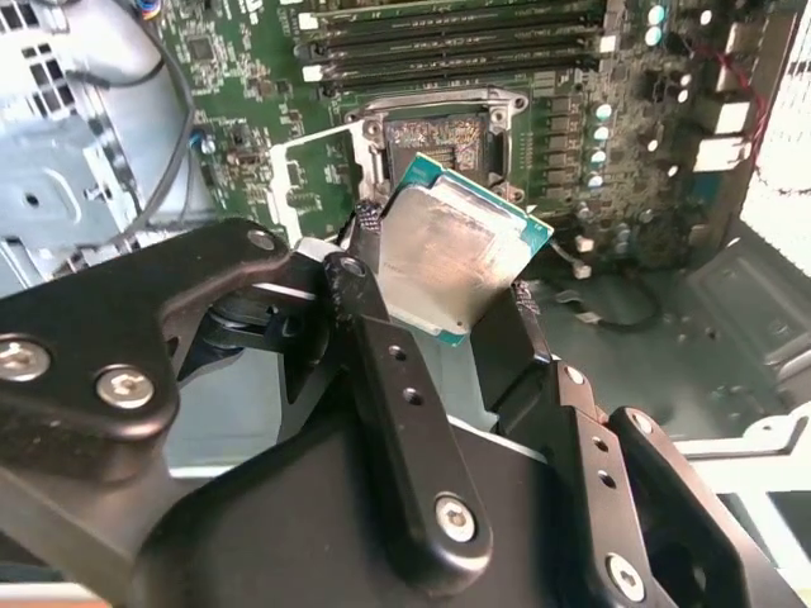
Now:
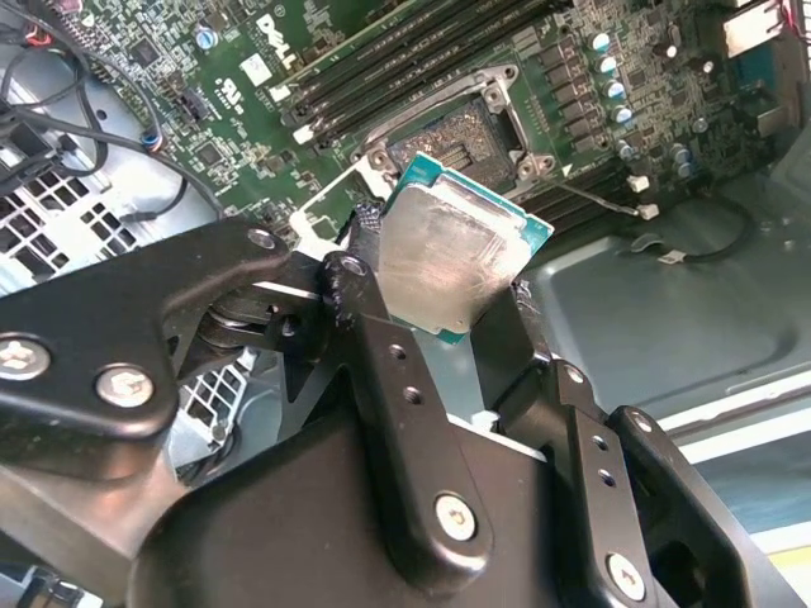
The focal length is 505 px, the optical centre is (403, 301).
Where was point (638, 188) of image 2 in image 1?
[582, 248]
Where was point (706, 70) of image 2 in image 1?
[670, 173]
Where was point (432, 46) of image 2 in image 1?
[465, 47]
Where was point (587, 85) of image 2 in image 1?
[576, 143]
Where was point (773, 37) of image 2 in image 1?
[729, 169]
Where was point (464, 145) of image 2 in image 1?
[454, 149]
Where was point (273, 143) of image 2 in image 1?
[274, 68]
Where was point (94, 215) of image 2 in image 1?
[37, 54]
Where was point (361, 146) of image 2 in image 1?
[361, 109]
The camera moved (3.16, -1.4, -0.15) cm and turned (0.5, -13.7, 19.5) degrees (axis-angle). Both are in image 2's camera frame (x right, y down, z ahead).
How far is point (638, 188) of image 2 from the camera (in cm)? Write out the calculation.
Same point in image 1: (582, 248)
Lens distortion: small
With the camera's turn undone = (582, 248) rotated by (-0.5, 13.7, -19.5) degrees = (698, 161)
Shift in x = 698 - 638 = 60 px
Pixels from centre = 698 - 403 = 295 px
Depth = (focal length · move right - pixels from centre · move ahead) / shift = (505 · 3.16 - 295 · (-0.15)) / 60 = (1595.8 - (-44.25)) / 60 = 1640.05 / 60 = 27.3 cm
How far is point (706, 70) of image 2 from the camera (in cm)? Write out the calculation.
Same point in image 1: (670, 173)
Lens distortion: small
With the camera's turn undone = (670, 173) rotated by (-0.5, 13.7, -19.5) degrees = (774, 40)
Shift in x = 774 - 706 = 68 px
Pixels from centre = 774 - 403 = 371 px
Depth = (focal length · move right - pixels from centre · move ahead) / shift = (505 · 3.16 - 371 · (-0.15)) / 68 = (1595.8 - (-55.65)) / 68 = 1651.45 / 68 = 24.3 cm
